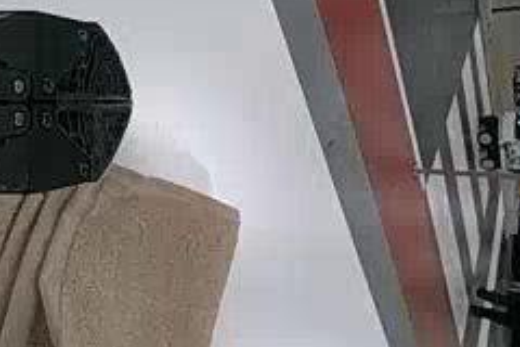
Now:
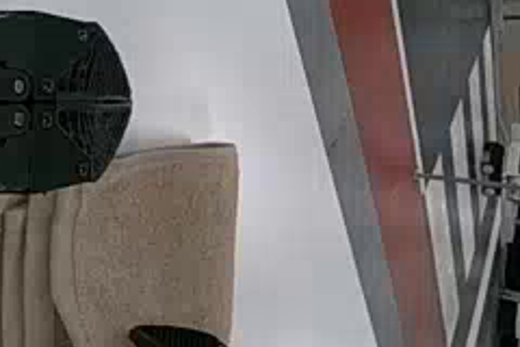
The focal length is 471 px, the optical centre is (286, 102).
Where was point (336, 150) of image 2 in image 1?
[334, 150]
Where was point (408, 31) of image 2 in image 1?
[397, 28]
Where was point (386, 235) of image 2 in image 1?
[390, 233]
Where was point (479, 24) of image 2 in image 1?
[468, 18]
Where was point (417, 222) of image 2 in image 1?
[420, 219]
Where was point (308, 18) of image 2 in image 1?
[297, 20]
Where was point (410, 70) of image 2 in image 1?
[402, 67]
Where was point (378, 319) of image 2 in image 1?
[387, 319]
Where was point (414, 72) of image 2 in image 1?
[407, 69]
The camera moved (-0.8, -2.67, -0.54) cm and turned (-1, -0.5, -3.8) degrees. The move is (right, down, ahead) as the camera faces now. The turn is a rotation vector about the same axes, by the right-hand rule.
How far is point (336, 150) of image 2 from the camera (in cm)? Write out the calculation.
In image 1: (334, 150)
Lens distortion: small
With the camera's turn undone = (334, 150) rotated by (1, 0.5, 3.8) degrees = (335, 145)
Disparity in y = 145 − 150 = -5 px, too small to triangulate
Depth ≈ 248.1 cm
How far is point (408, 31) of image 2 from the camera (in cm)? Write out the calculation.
In image 1: (397, 28)
Lens distortion: small
With the camera's turn undone = (397, 28) rotated by (1, 0.5, 3.8) degrees = (407, 27)
Disparity in y = 27 − 31 = -4 px, too small to triangulate
Depth ≈ 343.7 cm
